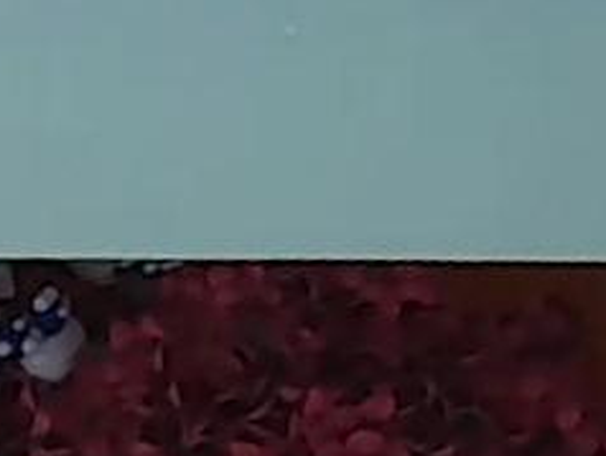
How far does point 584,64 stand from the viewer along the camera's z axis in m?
0.238

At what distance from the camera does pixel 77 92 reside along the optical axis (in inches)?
9.03

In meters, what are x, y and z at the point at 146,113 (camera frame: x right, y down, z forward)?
(-0.025, -0.018, 0.233)

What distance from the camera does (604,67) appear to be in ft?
0.782

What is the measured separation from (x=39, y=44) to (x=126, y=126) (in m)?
0.021

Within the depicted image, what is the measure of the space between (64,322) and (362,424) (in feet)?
0.340

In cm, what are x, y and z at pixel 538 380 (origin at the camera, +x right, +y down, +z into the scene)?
(7.9, 5.1, 50.6)

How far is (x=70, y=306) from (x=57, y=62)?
11.13 inches

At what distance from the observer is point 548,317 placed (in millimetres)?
538

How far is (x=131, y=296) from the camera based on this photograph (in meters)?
0.527

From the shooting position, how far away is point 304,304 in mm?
526

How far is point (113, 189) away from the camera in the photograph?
0.243m

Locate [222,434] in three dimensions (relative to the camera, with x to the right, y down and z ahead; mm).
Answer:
(-26, 66, 480)

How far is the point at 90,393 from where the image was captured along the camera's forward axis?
49.4cm

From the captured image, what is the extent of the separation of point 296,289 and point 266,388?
0.158 ft

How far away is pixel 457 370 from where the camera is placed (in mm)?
506
